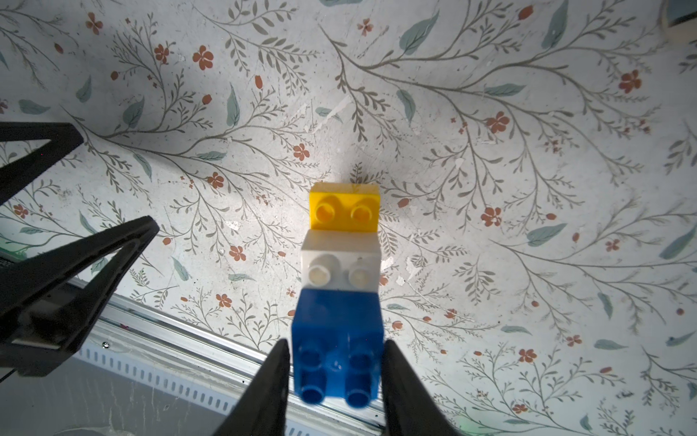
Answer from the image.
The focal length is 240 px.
### Under 5 inches from my fingertips to the yellow brick located at (345, 205)?
Yes

### In 3D, how far are the fingertips from the blue brick located at (332, 362)?
Looks like 0.3 inches.

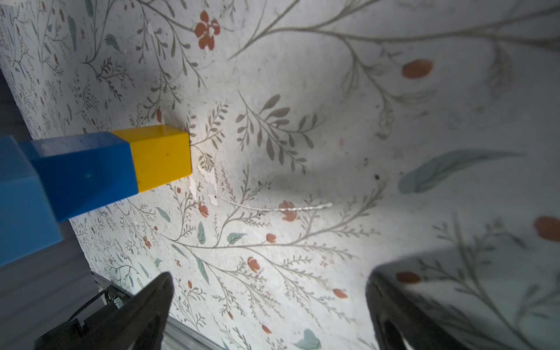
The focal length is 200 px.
### Under 2.5 inches from my fingertips to the yellow block located at (160, 146)?
No

